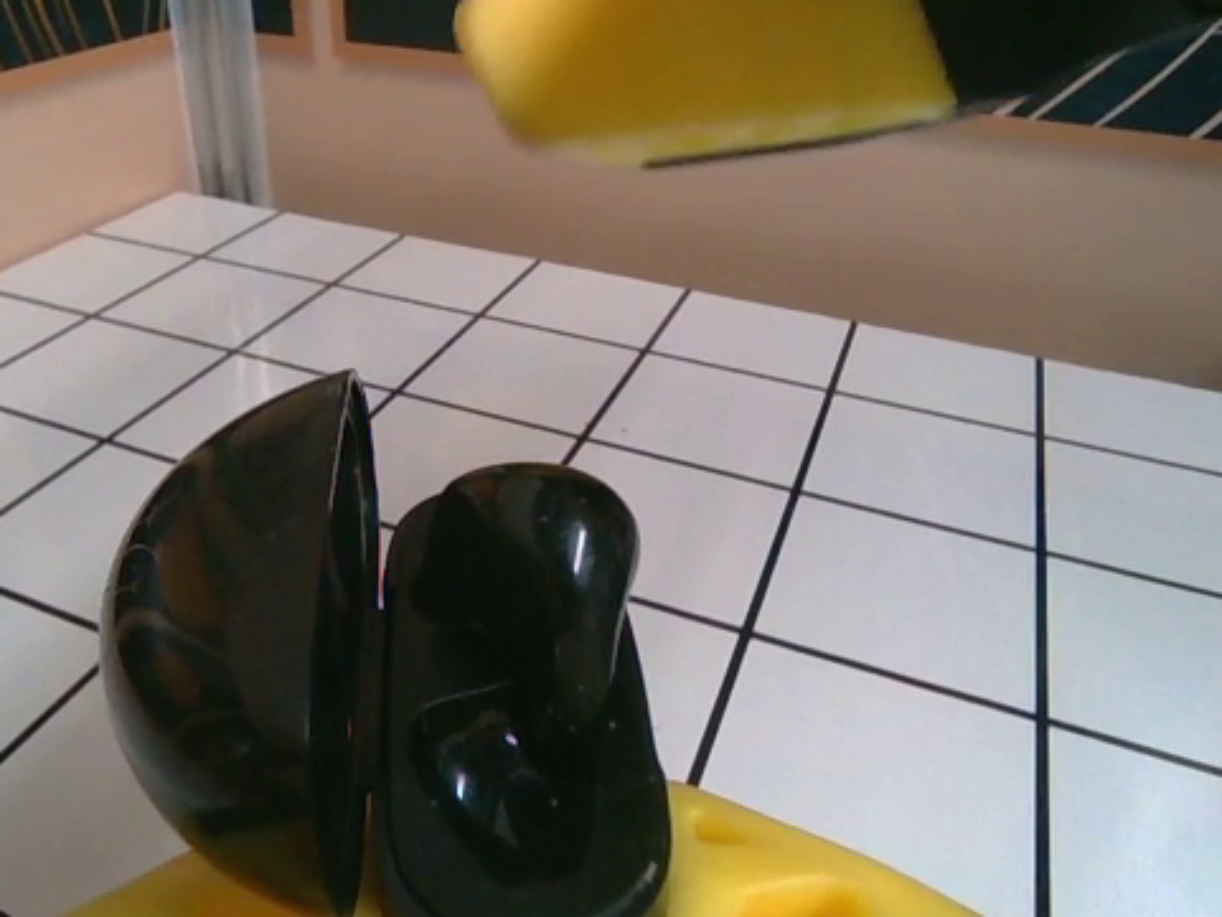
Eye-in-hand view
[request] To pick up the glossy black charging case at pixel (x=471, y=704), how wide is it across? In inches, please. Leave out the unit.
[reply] 1.8
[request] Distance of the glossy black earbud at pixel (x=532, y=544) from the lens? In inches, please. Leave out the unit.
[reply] 2.9
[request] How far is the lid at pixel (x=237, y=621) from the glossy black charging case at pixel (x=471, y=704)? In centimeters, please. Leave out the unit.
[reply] 1.8
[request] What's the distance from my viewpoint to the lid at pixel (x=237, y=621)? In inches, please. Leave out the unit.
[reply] 2.5
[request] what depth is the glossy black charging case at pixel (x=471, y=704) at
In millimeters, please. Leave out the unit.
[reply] 72
